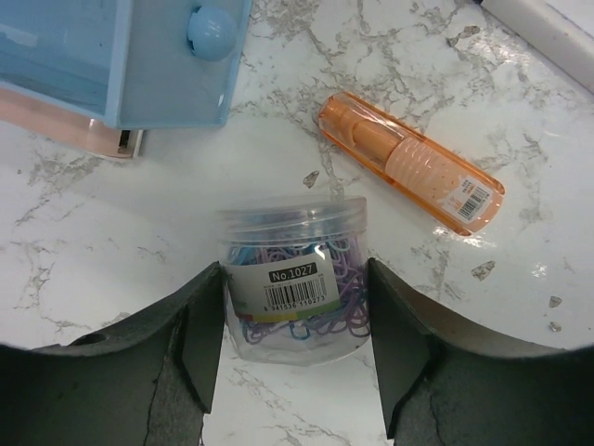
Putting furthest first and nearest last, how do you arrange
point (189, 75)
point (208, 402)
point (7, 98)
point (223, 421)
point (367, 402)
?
1. point (223, 421)
2. point (367, 402)
3. point (7, 98)
4. point (189, 75)
5. point (208, 402)

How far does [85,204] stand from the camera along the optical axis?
8.17 inches

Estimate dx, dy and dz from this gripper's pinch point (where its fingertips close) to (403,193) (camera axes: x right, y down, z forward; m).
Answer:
(0.045, -0.032, 0.007)

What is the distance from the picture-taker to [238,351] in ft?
0.432

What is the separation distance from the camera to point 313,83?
166 mm

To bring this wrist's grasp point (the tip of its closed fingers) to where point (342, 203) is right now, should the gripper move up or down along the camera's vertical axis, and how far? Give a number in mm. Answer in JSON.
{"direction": "up", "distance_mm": 26}

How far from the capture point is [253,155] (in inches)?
7.05

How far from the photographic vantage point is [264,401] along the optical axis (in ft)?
0.681

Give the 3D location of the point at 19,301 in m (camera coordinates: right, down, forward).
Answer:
(-0.184, 0.050, 0.234)

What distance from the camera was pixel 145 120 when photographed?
0.121 metres

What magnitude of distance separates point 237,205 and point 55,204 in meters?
0.115

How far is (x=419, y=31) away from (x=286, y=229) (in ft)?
0.347

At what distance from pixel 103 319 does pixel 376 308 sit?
7.01 inches

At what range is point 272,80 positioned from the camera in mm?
170

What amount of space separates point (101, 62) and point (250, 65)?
7.9cm

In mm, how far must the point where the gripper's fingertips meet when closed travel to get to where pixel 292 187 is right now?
47

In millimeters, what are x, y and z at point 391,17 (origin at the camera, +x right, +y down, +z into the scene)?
(38, -88, 153)

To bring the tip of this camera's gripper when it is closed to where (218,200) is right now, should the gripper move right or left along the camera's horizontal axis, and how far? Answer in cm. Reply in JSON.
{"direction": "left", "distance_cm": 4.2}

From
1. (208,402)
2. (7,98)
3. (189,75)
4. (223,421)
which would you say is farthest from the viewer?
(223,421)

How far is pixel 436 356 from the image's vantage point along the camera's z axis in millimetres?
70

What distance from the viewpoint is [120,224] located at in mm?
205

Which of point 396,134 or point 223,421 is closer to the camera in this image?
point 396,134

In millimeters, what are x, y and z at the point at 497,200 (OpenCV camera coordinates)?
(80, -10, 147)

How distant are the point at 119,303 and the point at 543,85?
24.2cm

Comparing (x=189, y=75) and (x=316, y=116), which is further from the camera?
(x=316, y=116)

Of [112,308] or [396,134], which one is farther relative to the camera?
[112,308]

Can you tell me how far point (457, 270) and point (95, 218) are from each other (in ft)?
0.646
